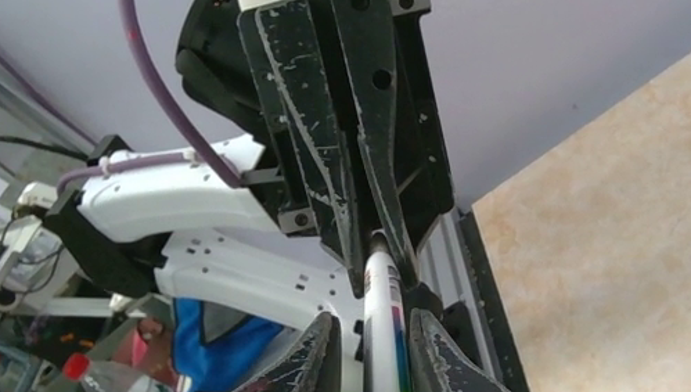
how far is the point at <608, 252> from the point at <180, 326> in real life
Answer:
approximately 0.722 m
Order the point at <431, 112> and the point at <655, 219> by distance to the camera: which is closest?
Answer:
the point at <431, 112>
What is the true 3D distance from the point at <600, 323> to the point at <630, 166>?
Answer:
approximately 0.196 m
What's the spatial distance between the point at <352, 40> and the point at <655, 219>?
Answer:
approximately 0.456 m
